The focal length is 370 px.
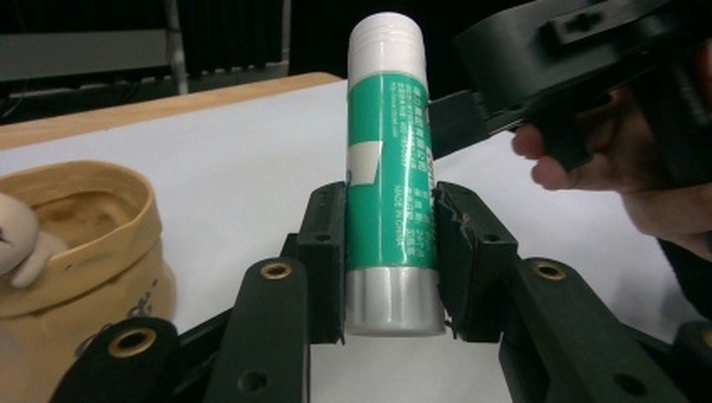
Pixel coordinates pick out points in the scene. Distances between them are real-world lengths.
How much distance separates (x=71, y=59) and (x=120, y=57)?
0.17 metres

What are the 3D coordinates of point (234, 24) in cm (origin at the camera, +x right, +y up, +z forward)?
(-74.6, 109.1, 222.5)

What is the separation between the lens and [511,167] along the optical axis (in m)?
0.41

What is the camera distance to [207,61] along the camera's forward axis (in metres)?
2.22

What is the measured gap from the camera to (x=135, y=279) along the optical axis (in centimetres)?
15.5

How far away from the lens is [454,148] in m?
0.16

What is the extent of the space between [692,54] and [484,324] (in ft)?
0.45

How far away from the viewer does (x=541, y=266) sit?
71mm

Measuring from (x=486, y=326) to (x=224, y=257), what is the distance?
0.657 feet

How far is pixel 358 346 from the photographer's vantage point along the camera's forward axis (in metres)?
0.20

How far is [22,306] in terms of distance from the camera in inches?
4.80

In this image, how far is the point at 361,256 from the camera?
0.08m

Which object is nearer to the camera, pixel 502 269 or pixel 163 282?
pixel 502 269

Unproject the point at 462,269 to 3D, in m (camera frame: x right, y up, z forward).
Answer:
(0.022, -0.014, 0.075)

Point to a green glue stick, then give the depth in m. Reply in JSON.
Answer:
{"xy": [390, 158], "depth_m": 0.083}

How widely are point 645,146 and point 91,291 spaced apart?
240 millimetres

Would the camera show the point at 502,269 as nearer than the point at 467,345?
Yes

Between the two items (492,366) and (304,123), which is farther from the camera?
(304,123)
